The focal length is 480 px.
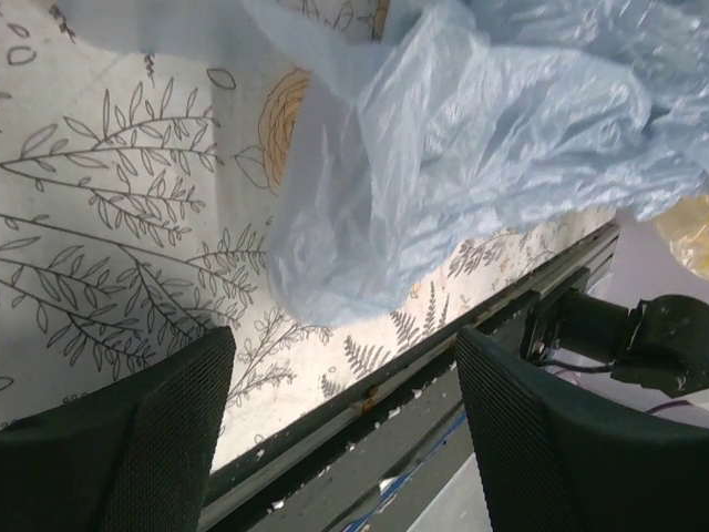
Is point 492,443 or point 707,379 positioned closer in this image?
point 492,443

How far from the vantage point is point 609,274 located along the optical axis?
0.768m

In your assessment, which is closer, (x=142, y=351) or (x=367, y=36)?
(x=142, y=351)

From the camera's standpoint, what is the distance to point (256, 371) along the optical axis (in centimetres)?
16.8

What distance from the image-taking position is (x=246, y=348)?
160 millimetres

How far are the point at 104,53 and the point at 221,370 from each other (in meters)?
0.084

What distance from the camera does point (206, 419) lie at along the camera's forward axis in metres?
0.122

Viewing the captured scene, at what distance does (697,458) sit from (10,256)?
0.390ft

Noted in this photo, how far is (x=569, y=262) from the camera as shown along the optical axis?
0.529 metres

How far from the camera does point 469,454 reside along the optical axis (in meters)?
0.405

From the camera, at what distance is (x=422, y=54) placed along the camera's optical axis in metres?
0.122

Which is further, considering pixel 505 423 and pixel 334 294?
pixel 334 294

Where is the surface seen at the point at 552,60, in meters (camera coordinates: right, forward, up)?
(0.060, 0.143, 0.062)

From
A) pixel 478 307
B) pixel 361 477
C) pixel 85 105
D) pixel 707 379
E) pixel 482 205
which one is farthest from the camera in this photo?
pixel 707 379

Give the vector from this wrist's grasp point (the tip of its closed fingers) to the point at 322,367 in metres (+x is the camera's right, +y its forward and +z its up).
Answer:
(-0.010, 0.051, -0.022)

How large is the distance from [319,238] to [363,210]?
0.71 inches

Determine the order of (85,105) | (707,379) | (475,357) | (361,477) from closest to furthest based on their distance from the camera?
1. (85,105)
2. (475,357)
3. (361,477)
4. (707,379)

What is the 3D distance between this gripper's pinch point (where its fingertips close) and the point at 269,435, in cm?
6.5

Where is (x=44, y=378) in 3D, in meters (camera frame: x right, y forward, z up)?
(-0.072, 0.110, -0.026)

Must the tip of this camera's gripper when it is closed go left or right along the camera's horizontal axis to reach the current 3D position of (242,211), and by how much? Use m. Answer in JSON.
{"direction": "left", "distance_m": 0.031}

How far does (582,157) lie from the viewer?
169 mm

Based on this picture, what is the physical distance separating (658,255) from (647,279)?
1.66 inches

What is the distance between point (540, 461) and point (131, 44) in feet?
0.393

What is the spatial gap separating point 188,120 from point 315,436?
14.9 centimetres

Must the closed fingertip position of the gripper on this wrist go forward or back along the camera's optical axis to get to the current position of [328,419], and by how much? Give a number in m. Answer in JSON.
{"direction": "forward", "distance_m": 0.070}

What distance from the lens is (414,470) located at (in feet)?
1.027

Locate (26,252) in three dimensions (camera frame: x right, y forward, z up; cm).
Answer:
(-7.0, 10.0, 0.3)
